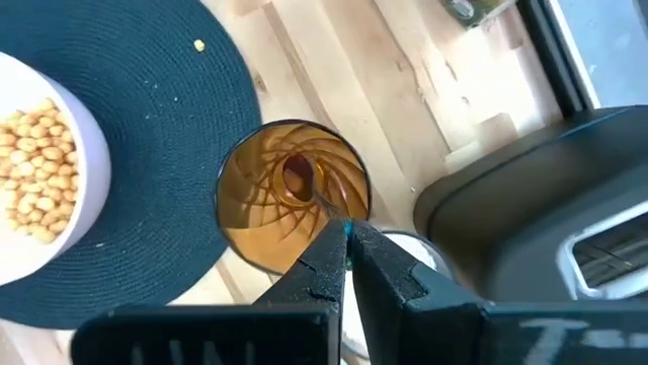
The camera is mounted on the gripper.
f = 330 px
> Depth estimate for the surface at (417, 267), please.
Approximately 7 centimetres
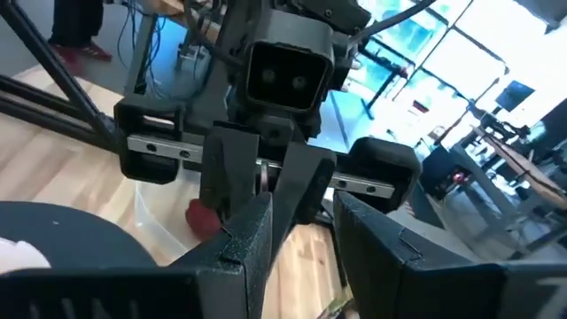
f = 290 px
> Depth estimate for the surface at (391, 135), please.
Approximately 395 centimetres
